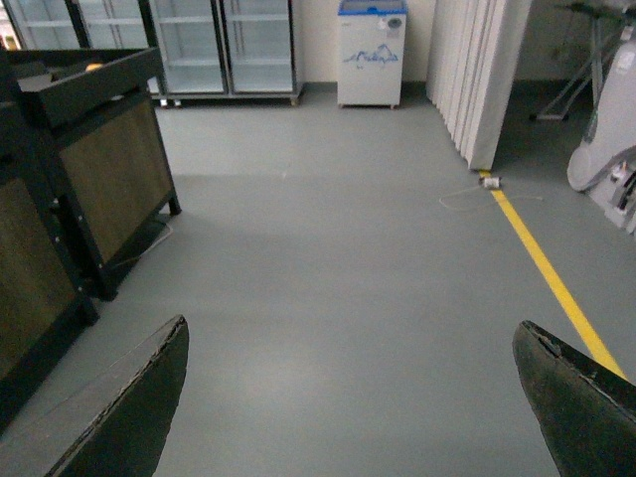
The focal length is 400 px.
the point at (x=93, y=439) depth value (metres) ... 0.064
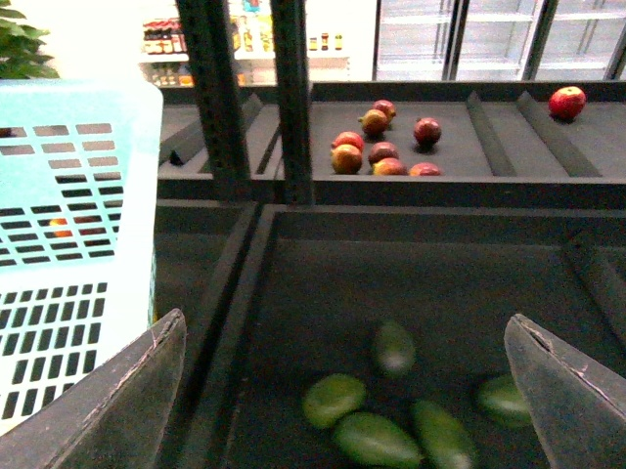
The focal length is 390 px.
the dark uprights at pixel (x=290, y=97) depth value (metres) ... 0.634
